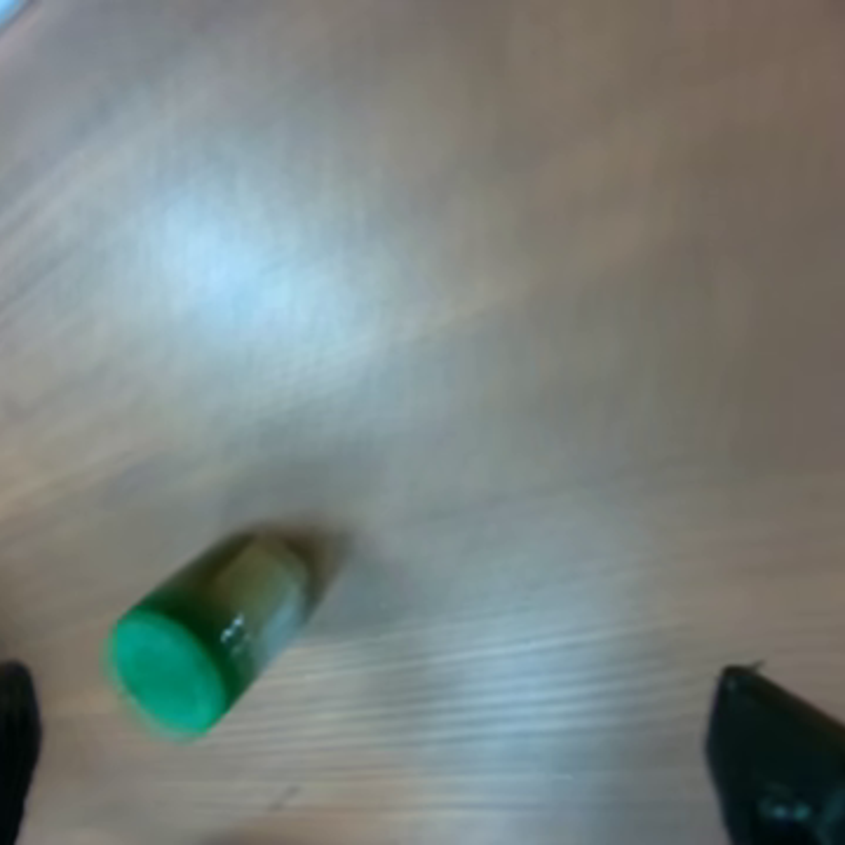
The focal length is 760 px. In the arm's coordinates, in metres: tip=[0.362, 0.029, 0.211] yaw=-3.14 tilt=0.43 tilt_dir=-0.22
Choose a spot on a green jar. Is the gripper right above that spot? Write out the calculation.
Green jar: pixel (205, 632)
Going straight down, the gripper lands at: (618, 334)
Offset right in the image ≈ -0.149 m
Offset up in the image ≈ -0.132 m
Image right, in the arm's axes = (cos(yaw), sin(yaw)) = (cos(-3.14), sin(-3.14)) = (-1.000, -0.002)
Image up, in the arm's axes = (-sin(yaw), cos(yaw)) = (0.002, -1.000)
Move = offset right × image right + offset up × image up = -0.149 × (-1.000, -0.002) + (-0.132) × (0.002, -1.000) = (0.149, 0.132) m
Target = tip + move = (0.362, 0.029) + (0.149, 0.132) = (0.511, 0.161) m
Length of the move = √(0.149² + 0.132²) = 0.199 m
Lined up (within 0.02 m)? 0.199 ≥ 0.02, so no
